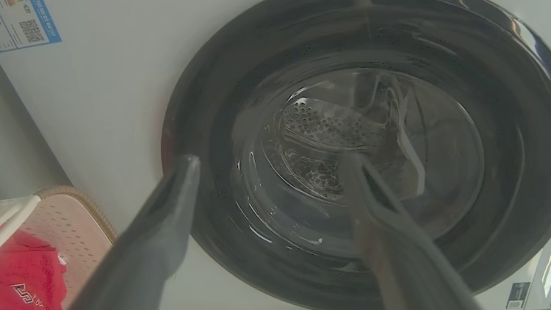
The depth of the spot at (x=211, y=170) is 44.7 centimeters.
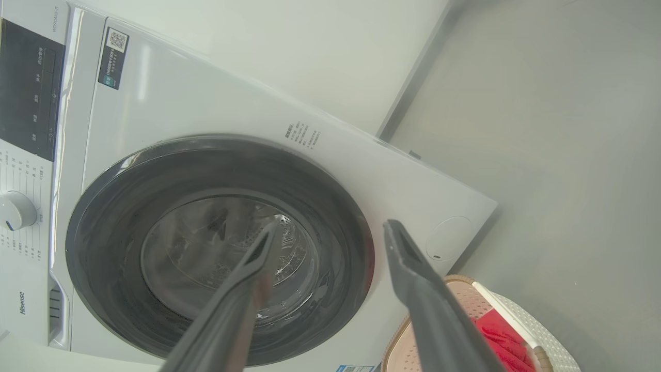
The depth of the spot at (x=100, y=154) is 33.9 centimeters.
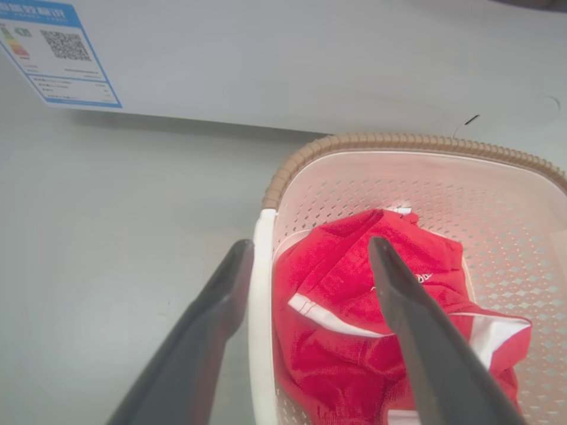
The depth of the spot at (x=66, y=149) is 29.7 centimeters.
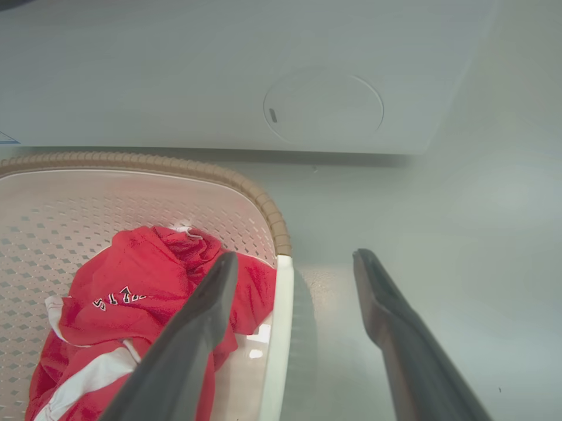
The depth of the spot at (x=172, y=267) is 22.6 centimeters.
